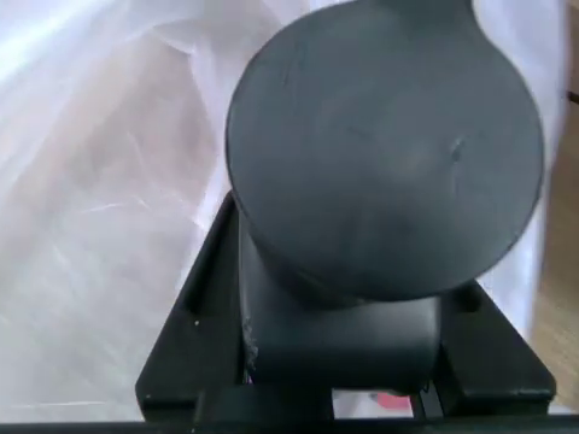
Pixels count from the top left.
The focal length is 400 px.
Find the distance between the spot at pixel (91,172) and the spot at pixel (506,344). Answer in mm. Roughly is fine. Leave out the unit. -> 205
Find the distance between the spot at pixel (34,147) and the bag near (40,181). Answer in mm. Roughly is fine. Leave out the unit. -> 21
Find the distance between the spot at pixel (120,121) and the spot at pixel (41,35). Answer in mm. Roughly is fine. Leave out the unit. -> 74
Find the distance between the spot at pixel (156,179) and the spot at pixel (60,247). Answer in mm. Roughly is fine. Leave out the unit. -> 59
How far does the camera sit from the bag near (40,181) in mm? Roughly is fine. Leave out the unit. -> 208
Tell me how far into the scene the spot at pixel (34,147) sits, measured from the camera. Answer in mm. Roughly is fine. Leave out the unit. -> 213
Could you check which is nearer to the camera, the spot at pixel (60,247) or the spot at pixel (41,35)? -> spot at pixel (60,247)
